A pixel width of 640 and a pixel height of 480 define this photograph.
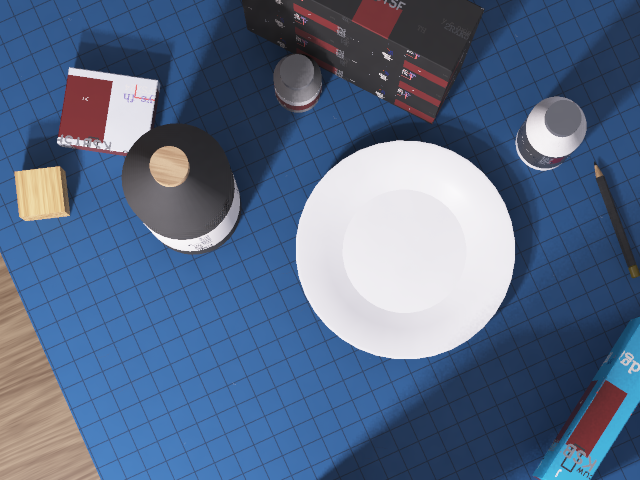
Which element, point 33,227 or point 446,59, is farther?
point 33,227

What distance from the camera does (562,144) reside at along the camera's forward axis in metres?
1.773

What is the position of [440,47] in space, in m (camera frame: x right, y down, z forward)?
(0.094, -0.151, 1.618)

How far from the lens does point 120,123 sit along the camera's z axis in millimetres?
1874

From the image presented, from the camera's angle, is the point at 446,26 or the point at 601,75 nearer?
the point at 446,26

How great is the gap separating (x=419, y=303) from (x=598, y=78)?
0.266 metres

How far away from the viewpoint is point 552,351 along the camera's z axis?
1.886 meters

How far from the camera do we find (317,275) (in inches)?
73.87

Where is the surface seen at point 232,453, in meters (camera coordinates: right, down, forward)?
(-0.079, 0.194, 1.878)

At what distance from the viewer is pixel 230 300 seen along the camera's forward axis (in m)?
1.890

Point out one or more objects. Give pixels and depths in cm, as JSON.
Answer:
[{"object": "block", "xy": [42, 193], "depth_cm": 185.7}, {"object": "plate", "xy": [405, 249], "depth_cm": 189.0}]

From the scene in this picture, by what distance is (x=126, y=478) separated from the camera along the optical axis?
1876 millimetres

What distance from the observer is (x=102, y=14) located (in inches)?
75.32

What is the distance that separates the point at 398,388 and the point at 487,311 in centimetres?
10.8

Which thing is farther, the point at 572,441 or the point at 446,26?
the point at 572,441

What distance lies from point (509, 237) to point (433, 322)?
10.3cm

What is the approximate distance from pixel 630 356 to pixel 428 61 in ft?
1.150

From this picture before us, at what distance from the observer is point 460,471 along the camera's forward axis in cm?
187.7
